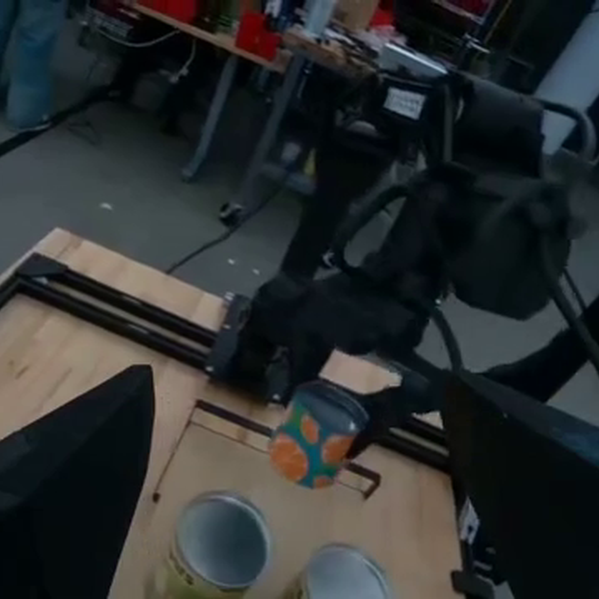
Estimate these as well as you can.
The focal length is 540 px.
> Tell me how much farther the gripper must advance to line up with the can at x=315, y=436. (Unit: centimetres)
around 25.2 centimetres
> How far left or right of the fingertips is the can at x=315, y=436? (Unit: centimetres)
right 3.1 centimetres
